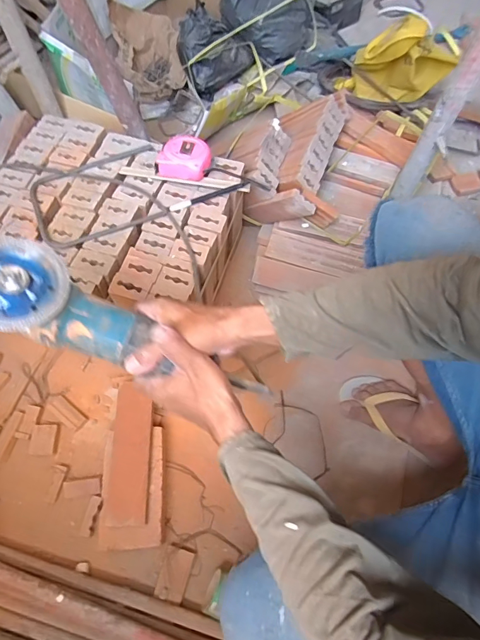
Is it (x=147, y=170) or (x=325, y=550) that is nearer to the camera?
(x=325, y=550)

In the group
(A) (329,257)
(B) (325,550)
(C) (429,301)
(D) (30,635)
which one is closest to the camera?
(B) (325,550)

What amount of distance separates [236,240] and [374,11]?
113.1 cm

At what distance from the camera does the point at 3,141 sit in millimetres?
863

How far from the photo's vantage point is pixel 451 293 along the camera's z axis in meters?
0.387

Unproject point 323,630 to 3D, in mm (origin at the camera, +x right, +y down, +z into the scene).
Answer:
(64, 239, 310)

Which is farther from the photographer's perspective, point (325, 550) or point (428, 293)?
point (428, 293)

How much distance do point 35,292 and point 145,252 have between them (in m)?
0.296

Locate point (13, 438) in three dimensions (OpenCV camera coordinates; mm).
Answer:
(-416, 219, 741)

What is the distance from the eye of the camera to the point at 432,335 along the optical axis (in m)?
0.409

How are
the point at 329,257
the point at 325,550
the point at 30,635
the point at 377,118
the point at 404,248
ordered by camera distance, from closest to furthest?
the point at 325,550 → the point at 404,248 → the point at 30,635 → the point at 329,257 → the point at 377,118

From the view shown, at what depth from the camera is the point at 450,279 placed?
15.22 inches

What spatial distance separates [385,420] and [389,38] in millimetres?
859

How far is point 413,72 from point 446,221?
2.321ft

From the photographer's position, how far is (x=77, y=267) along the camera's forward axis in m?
0.652

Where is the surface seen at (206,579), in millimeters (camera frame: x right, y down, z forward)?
(-54, 425, 660)

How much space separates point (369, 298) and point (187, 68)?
97.2 cm

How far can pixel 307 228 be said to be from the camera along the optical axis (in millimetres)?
880

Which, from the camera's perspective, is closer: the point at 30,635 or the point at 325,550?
the point at 325,550

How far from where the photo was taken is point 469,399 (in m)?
0.510

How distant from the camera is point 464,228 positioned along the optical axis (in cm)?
49.7

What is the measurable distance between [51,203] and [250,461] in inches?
22.73

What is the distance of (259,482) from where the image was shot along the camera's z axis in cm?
37.6
